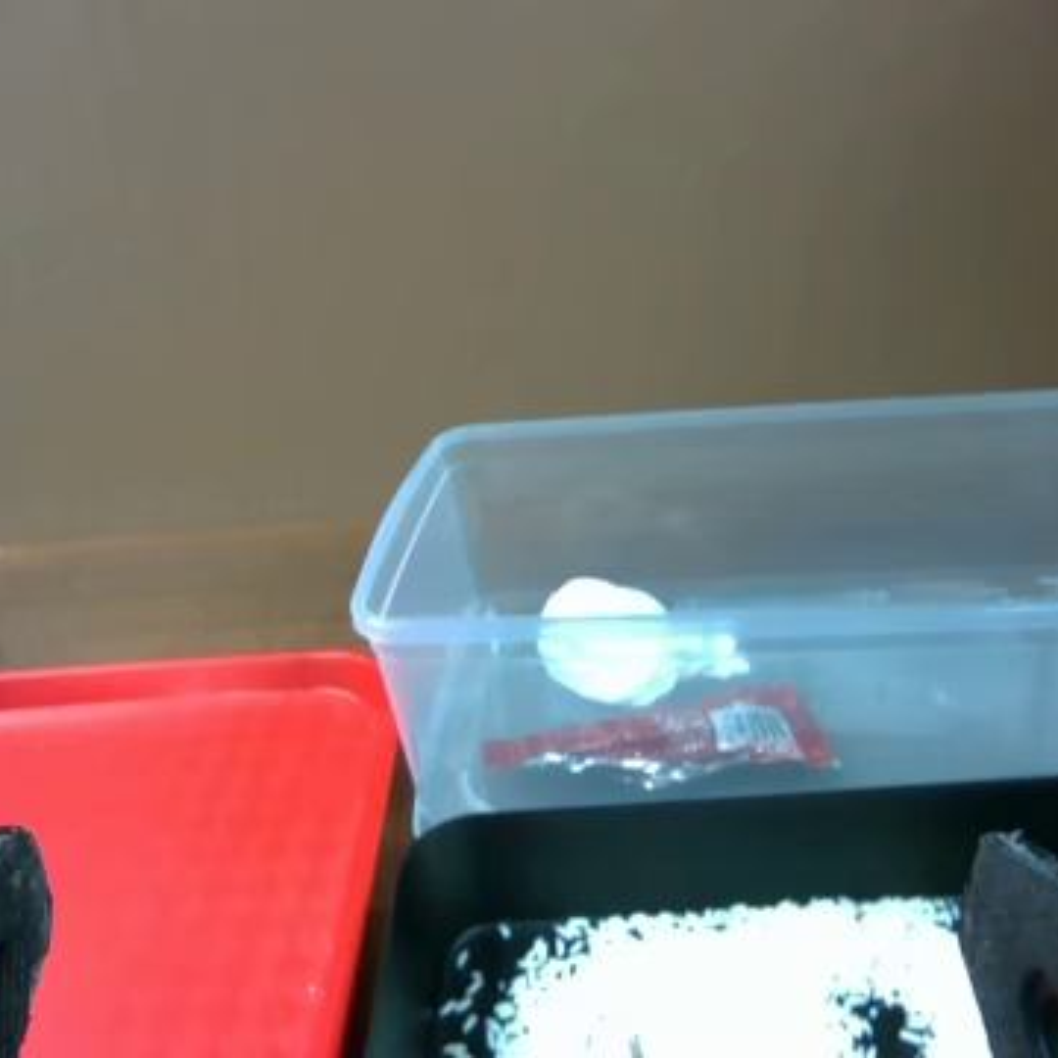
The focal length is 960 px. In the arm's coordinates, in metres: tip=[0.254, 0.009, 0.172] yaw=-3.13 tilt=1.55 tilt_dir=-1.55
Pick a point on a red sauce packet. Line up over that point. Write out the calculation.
Red sauce packet: at (662, 745)
Where the gripper would land: below the image
Error right in the image ≈ 0.036 m
Error up in the image ≈ 0.179 m
Image right, in the arm's axes = (cos(yaw), sin(yaw)) = (cos(-3.13), sin(-3.13)) = (-1.000, -0.012)
Image up, in the arm's axes = (-sin(yaw), cos(yaw)) = (0.012, -1.000)
Move = error right × image right + error up × image up = 0.036 × (-1.000, -0.012) + 0.179 × (0.012, -1.000) = (-0.034, -0.179) m
Goal = tip + move = (0.254, 0.009) + (-0.034, -0.179) = (0.220, -0.170) m
Distance to move = √((-0.034)² + (-0.179)²) = 0.182 m
Lined up before moving (within 0.02 m)? 0.182 ≥ 0.02, so no
